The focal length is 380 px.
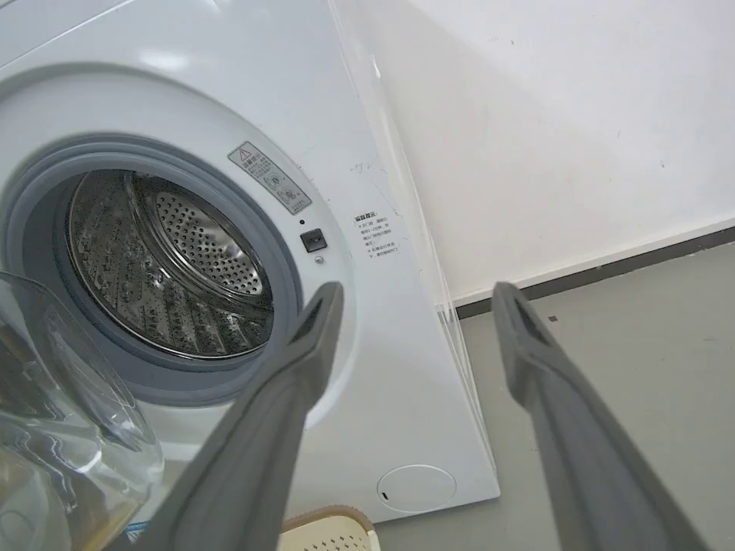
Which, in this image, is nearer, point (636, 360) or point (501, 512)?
point (501, 512)

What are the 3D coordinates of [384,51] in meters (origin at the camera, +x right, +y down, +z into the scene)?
(0.034, -0.446, 0.740)

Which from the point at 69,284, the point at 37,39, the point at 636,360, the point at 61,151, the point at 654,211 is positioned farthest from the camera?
the point at 654,211

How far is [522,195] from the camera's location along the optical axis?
2.741 feet

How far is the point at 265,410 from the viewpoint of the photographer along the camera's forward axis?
0.07m

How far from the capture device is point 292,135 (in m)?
0.34

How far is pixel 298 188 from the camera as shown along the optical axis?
1.242 ft

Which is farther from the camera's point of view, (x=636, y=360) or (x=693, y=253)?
(x=693, y=253)

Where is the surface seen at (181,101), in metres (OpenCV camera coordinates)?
(-0.167, -0.157, 0.351)

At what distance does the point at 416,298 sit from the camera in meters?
0.40

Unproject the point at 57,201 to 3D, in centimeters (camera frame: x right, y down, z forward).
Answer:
(-35.1, -8.4, 45.3)

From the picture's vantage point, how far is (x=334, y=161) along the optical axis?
1.131ft

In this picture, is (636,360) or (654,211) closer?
(636,360)

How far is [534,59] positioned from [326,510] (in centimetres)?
87.1

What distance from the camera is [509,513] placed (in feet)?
1.75

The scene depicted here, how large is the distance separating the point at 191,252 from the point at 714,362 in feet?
3.42

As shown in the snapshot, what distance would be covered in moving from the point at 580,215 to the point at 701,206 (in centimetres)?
29.8

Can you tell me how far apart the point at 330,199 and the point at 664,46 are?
81.2 centimetres

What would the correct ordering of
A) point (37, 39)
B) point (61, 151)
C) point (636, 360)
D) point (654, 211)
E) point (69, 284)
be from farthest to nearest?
point (654, 211) → point (636, 360) → point (69, 284) → point (61, 151) → point (37, 39)

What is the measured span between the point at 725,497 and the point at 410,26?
3.009 feet

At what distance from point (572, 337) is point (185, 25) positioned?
0.83m

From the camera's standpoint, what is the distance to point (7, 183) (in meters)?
0.41

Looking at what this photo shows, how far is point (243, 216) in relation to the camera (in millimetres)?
392
